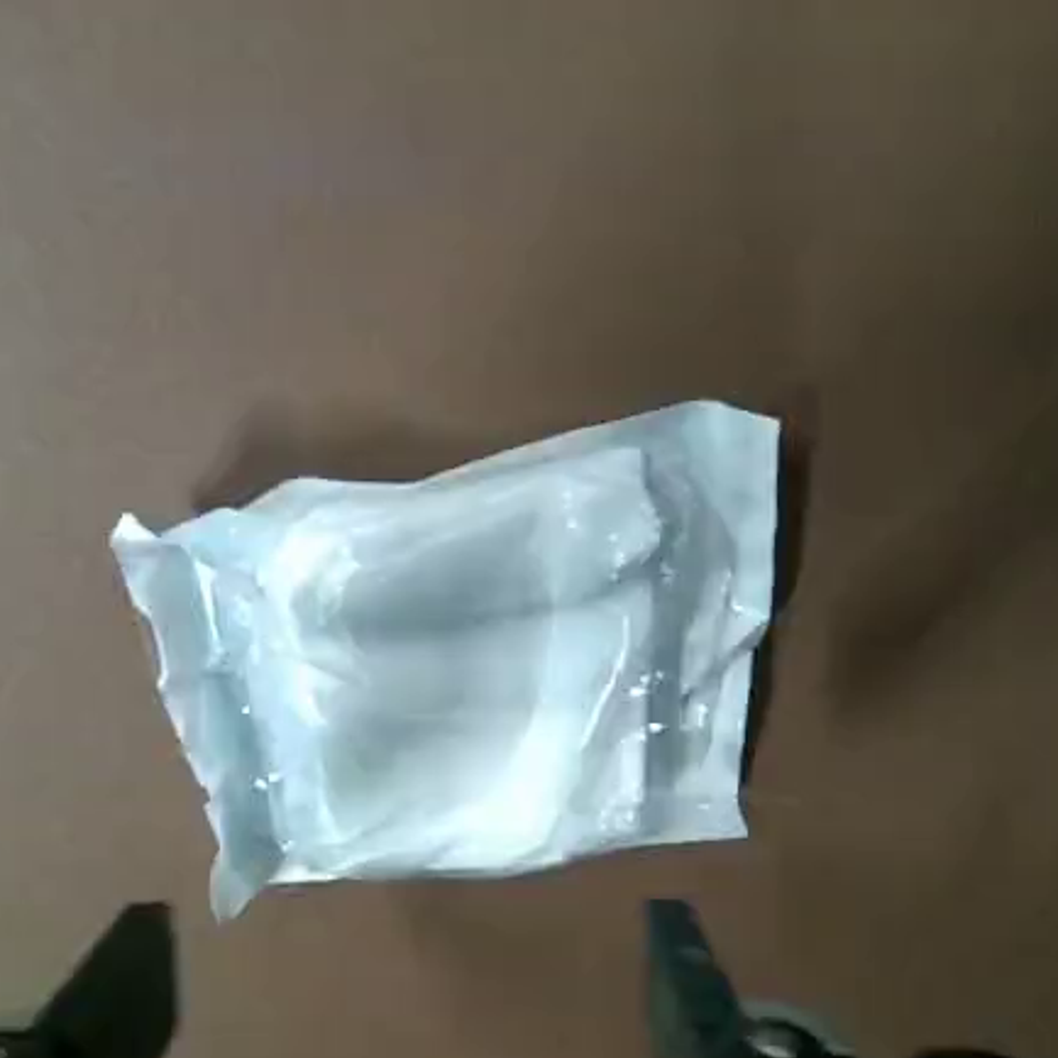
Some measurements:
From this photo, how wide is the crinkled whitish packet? Close to 111 mm.
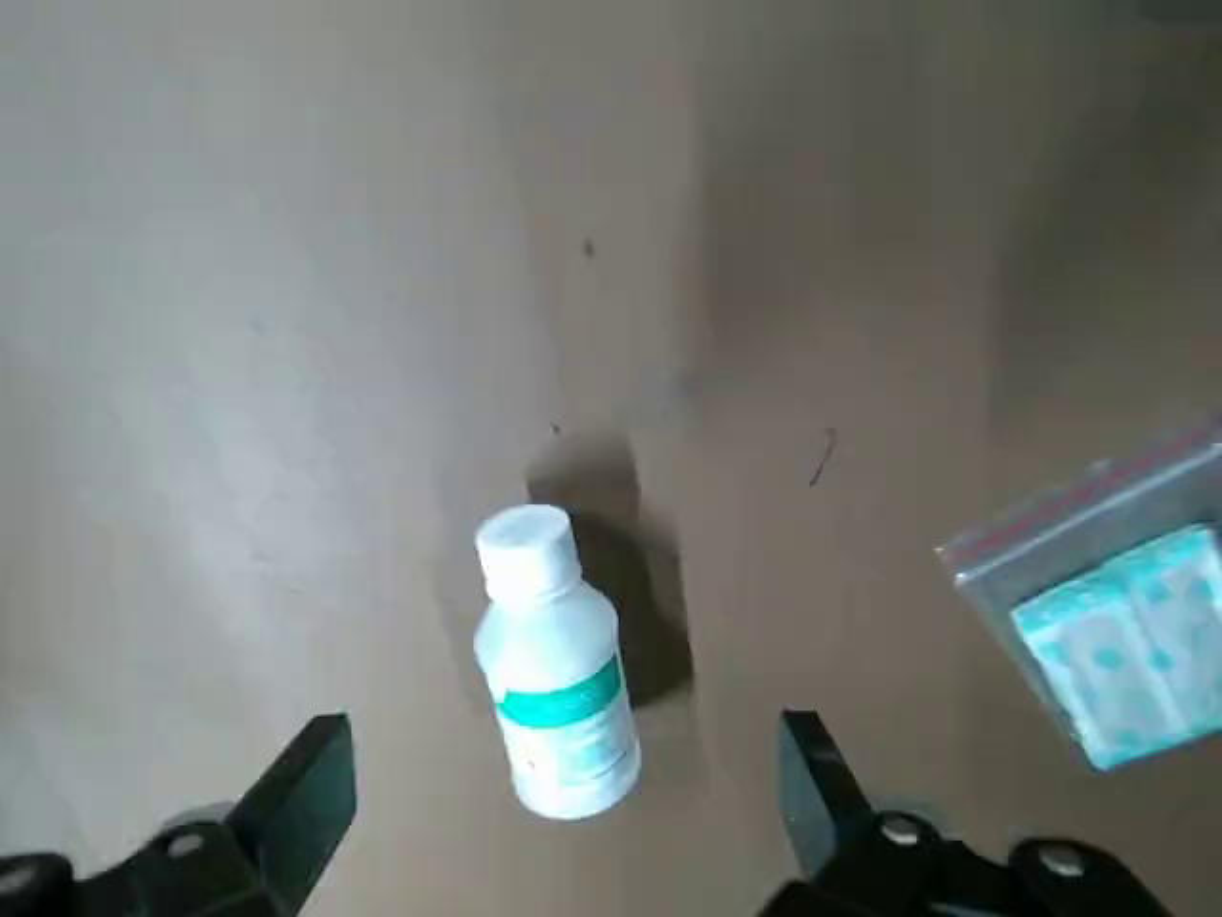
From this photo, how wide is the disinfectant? Close to 43 mm.
